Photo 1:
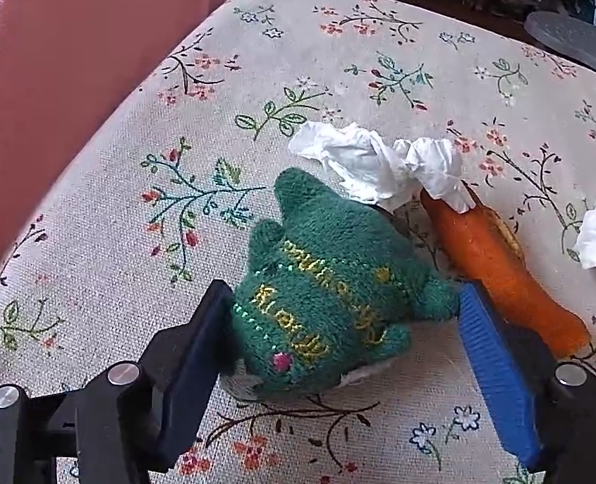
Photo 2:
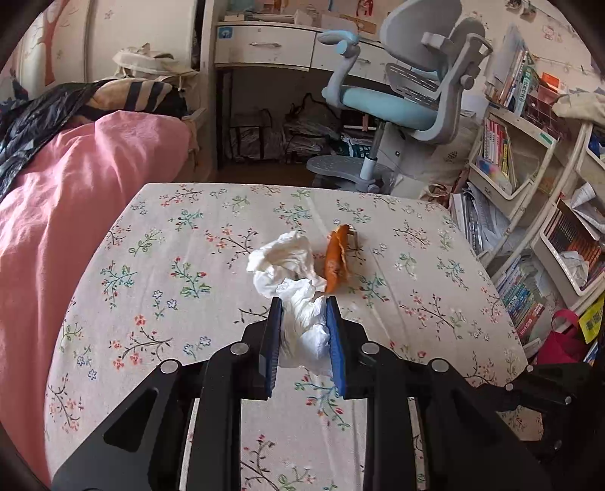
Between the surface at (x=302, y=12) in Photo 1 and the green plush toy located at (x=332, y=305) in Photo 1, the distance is 173mm.
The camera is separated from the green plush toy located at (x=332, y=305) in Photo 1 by 108mm.
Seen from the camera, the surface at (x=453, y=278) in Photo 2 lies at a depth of 241mm.
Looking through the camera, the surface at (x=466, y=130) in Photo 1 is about 179mm away.
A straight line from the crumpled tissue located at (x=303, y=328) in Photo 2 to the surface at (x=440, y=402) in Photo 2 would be 72mm long.
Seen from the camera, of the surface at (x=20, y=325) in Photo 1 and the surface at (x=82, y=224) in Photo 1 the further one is the surface at (x=82, y=224) in Photo 1.
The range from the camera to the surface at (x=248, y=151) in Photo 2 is 1222mm.
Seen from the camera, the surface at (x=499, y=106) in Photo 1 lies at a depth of 188mm.
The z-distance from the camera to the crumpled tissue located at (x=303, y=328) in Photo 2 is 108mm.
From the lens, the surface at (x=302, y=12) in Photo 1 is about 211mm away.
